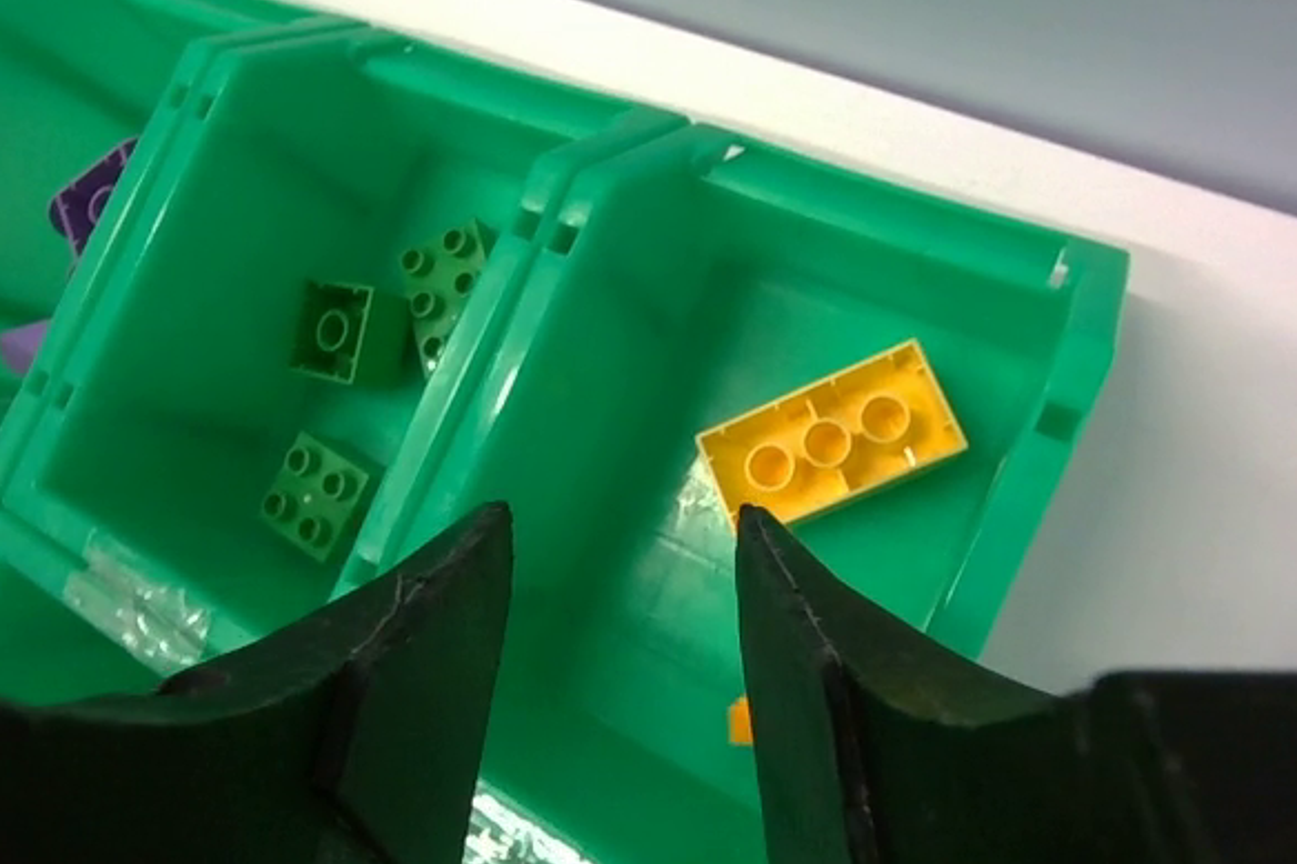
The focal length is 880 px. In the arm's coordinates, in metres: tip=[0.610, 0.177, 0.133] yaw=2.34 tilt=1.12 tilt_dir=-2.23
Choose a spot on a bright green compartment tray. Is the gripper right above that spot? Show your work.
Bright green compartment tray: pixel (714, 272)
Going straight down, the gripper lands at: (744, 565)
Error right in the picture ≈ -0.006 m
Error up in the picture ≈ 0.087 m
Picture right, in the arm's axes = (cos(yaw), sin(yaw)) = (cos(2.34), sin(2.34)) = (-0.696, 0.718)
Picture up, in the arm's axes = (-sin(yaw), cos(yaw)) = (-0.718, -0.696)
Move = error right · picture right + error up · picture up = -0.006 · (-0.696, 0.718) + 0.087 · (-0.718, -0.696) = (-0.058, -0.065) m
Goal = tip + move = (0.610, 0.177) + (-0.058, -0.065) = (0.552, 0.112) m
Distance to move = √((-0.058)² + (-0.065)²) = 0.087 m
Lined up (within 0.02 m)? 0.087 ≥ 0.02, so no
